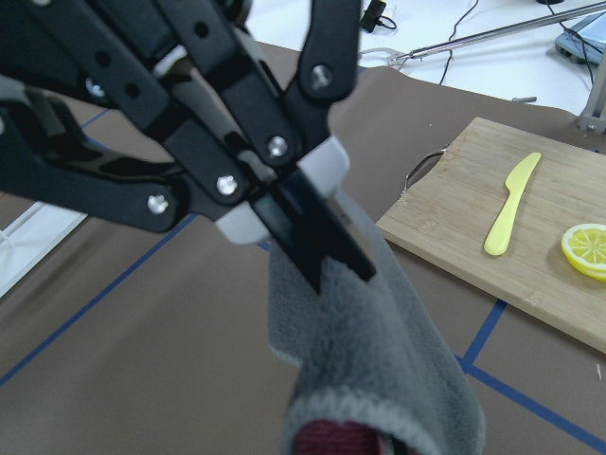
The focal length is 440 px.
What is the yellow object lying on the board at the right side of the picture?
It is a yellow knife, which looks like plastic.

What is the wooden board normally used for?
Cutting and preparing food.

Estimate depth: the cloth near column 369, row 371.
about 10.6 cm

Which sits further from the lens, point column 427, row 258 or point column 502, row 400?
point column 427, row 258

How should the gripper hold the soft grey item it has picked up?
Pinch a fold firmly and lift gently.

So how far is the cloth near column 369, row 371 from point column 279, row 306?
about 7.6 cm

